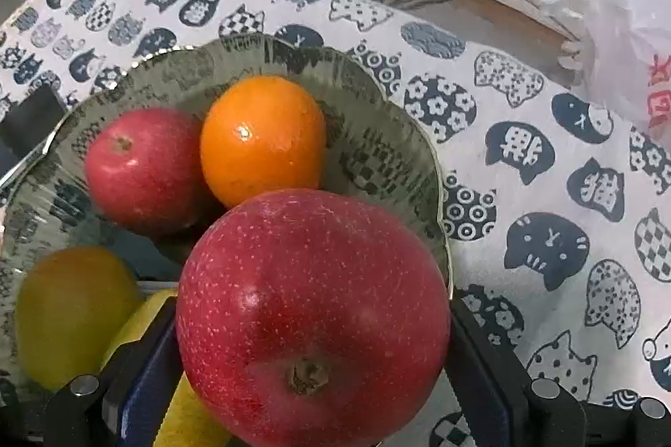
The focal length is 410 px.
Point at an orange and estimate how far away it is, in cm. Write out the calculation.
Location: (263, 139)
Edges: (200, 151), (324, 123)
Size in pixels = √((324 − 200)² + (151 − 123)²) = 127 px
Physical size ≈ 5.7 cm
Depth = focal length × physical size ÷ size in pixels = 410 × 5.7 ÷ 127 = 18.4 cm
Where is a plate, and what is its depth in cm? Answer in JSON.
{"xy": [380, 160], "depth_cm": 21.4}
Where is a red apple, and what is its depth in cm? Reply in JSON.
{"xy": [314, 306], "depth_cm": 7.4}
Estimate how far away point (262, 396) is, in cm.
7.5
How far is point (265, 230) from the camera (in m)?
0.084
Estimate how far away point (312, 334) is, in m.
0.073
